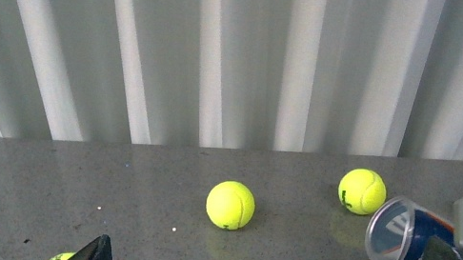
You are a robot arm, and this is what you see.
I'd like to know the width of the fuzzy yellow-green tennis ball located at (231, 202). Around 0.07 metres.
